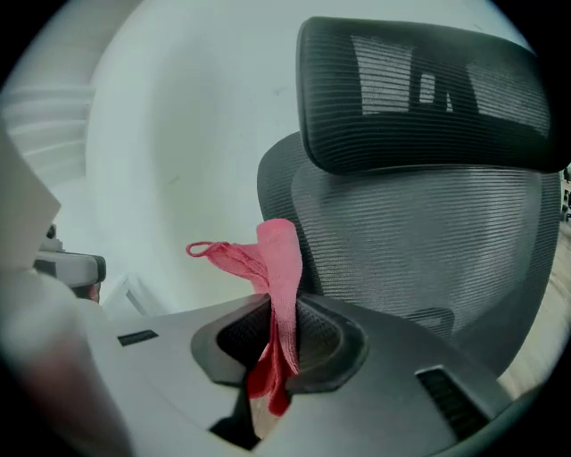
### For this image, determine the depth of the surface at (310, 103). Use m. A rough figure will do. Number only.
0.06

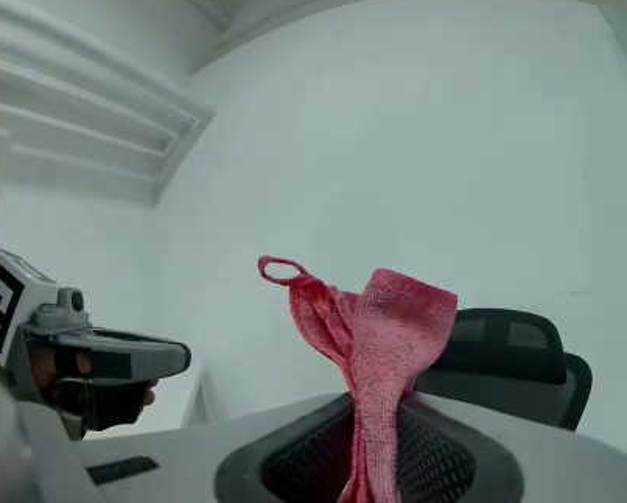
### For this image, determine the depth of the surface at (413, 419). Use m. A rough figure will do. Number only.
0.07

